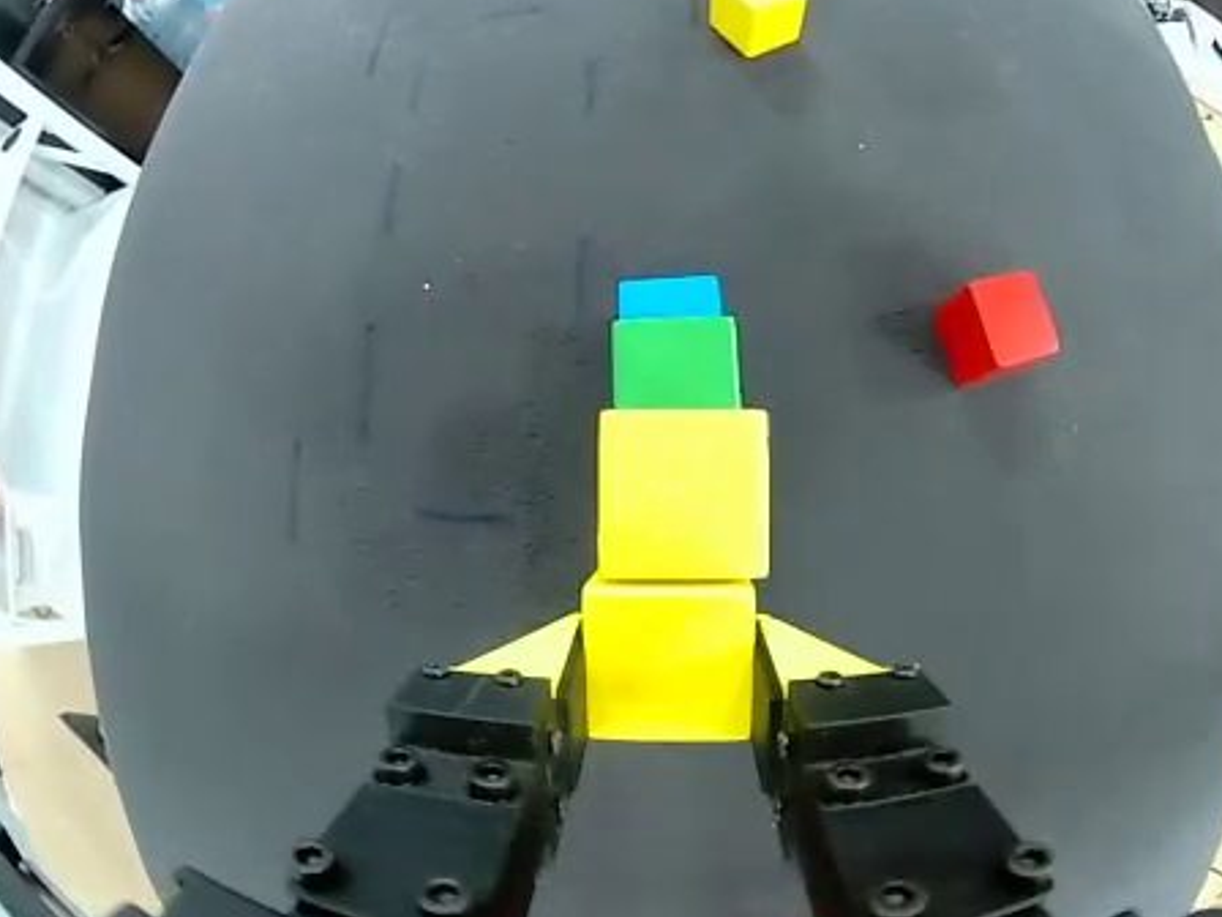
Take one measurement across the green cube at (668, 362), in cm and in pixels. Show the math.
Actual size ≈ 2.9 cm
Edge pixels: (615, 362), (737, 362)
Size in pixels = 737 − 615 = 122 px
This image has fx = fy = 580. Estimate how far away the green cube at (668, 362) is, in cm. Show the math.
Distance from the camera = focal length × actual size ÷ size in pixels = 580 × 2.9 ÷ 122 = 13.8 cm
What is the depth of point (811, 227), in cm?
20.5
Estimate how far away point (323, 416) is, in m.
0.196
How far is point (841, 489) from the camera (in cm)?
18.8
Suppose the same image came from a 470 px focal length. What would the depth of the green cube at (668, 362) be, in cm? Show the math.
Distance from the camera = focal length × actual size ÷ size in pixels = 470 × 2.9 ÷ 122 = 11.2 cm
